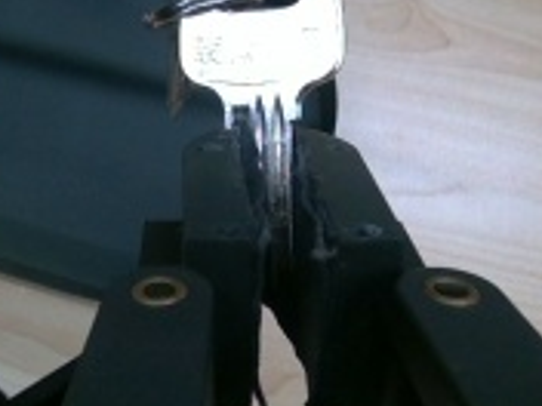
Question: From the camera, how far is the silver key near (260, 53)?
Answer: 11 centimetres

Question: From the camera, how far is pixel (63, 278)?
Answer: 28 centimetres

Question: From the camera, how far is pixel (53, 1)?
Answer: 28 centimetres

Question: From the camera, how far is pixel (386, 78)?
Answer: 30 centimetres

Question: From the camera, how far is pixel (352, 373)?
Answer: 8 centimetres

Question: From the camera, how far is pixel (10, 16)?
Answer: 28 centimetres

